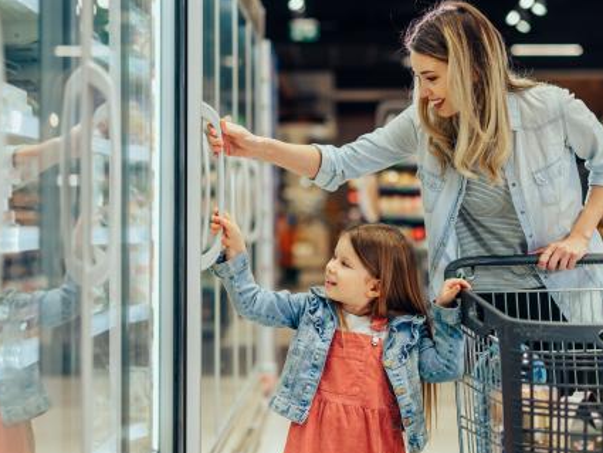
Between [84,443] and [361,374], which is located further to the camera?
[361,374]

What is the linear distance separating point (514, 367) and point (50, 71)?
0.98 meters

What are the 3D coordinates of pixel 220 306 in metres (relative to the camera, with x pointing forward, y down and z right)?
(4.51, 0.34, -0.34)

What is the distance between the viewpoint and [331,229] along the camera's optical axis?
1824 cm

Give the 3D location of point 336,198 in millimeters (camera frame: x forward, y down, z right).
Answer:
(18237, -487, 610)

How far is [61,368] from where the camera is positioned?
1904mm

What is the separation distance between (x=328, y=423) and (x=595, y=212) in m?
0.79

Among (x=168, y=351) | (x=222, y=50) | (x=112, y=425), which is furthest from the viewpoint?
(x=222, y=50)

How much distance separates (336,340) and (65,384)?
0.74m

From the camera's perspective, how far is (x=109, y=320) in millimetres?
2255

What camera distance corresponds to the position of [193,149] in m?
2.48

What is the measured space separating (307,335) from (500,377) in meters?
0.56

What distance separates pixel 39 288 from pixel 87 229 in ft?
0.56

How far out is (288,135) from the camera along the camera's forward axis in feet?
62.6

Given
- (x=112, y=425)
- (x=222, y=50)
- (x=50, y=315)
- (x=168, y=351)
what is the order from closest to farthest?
1. (x=50, y=315)
2. (x=112, y=425)
3. (x=168, y=351)
4. (x=222, y=50)

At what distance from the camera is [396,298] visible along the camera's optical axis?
98.6 inches

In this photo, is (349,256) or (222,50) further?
(222,50)

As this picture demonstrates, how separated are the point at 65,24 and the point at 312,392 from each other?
1.01 m

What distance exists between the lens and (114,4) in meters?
2.30

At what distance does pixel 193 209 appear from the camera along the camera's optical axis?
2.49 m

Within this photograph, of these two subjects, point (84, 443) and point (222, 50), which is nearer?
point (84, 443)

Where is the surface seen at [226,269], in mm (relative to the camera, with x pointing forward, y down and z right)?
(2451, 98, -172)

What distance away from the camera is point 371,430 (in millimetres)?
2439
